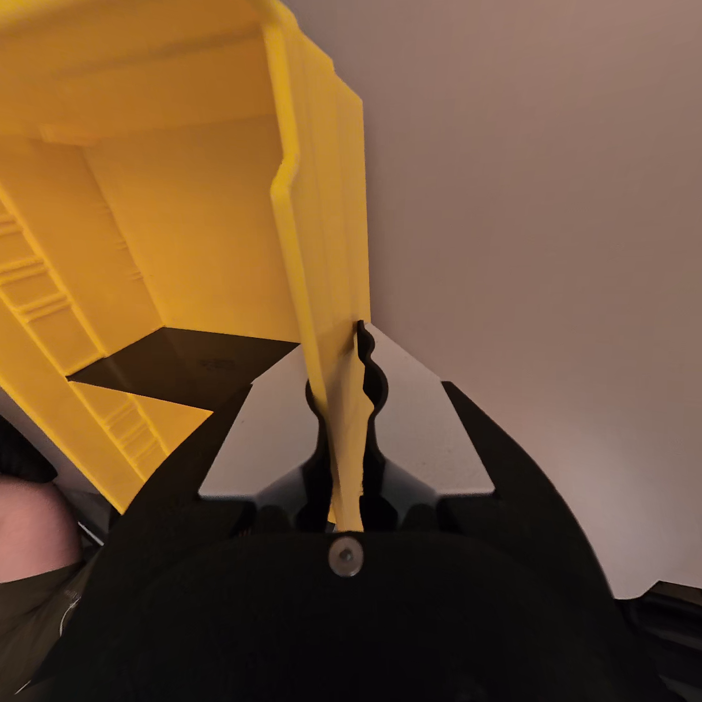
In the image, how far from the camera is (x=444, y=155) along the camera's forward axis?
150mm

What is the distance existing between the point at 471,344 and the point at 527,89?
0.14 m

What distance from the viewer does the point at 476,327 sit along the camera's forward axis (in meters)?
0.20

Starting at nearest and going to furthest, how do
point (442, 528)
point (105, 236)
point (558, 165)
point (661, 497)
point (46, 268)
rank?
point (442, 528) < point (558, 165) < point (46, 268) < point (105, 236) < point (661, 497)

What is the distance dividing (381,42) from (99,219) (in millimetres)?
195

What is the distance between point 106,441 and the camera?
0.22 metres

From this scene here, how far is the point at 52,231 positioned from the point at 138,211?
0.05m

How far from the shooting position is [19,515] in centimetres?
47.3

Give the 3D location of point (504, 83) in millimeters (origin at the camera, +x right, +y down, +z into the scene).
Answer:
(68, -119, 131)

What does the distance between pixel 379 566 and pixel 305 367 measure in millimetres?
66

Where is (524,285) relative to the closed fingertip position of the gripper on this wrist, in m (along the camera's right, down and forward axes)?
(0.105, -0.026, 0.023)

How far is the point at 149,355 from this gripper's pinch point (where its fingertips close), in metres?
0.15

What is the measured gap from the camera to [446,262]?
179mm

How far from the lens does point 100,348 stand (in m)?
0.21

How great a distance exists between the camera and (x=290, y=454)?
72 mm

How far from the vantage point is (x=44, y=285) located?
177 mm

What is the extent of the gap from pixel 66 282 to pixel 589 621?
0.27 metres

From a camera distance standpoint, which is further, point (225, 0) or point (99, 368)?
point (99, 368)

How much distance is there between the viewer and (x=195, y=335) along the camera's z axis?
22.7cm

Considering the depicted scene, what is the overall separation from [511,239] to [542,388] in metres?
0.11

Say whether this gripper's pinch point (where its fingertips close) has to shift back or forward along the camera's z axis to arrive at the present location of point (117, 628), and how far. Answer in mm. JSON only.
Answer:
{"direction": "back", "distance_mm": 110}

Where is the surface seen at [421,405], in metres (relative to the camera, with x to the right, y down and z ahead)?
(0.021, 0.016, 0.086)

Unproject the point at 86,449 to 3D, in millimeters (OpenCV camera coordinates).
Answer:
(-188, 70, 209)

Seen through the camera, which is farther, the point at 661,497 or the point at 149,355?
the point at 661,497

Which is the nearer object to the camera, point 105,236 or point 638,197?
point 638,197

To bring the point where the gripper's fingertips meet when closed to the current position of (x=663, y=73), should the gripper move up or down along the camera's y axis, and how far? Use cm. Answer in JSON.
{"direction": "up", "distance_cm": 10.0}

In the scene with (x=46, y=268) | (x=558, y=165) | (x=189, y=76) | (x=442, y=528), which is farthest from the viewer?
(x=46, y=268)
